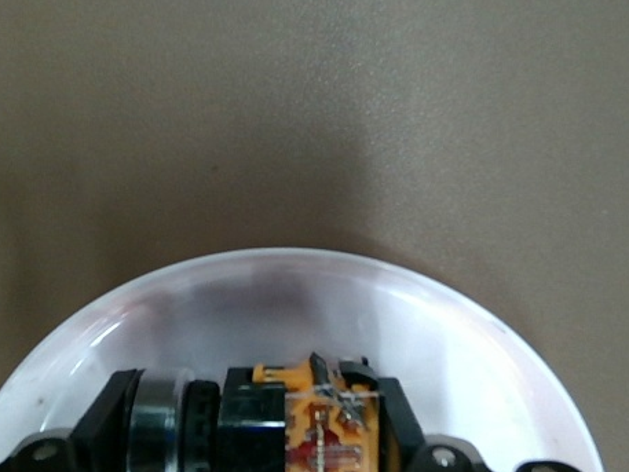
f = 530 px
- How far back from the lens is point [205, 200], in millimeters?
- Roughly 155 mm from the viewpoint.
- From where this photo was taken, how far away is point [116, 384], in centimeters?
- Somewhere near 14.4 cm.
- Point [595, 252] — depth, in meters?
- 0.165 m from the camera.
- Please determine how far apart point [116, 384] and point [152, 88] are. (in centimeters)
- Looks like 8.3 cm.
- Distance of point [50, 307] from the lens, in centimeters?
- I'd estimate 15.8 cm.
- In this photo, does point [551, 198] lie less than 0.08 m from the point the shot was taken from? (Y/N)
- N
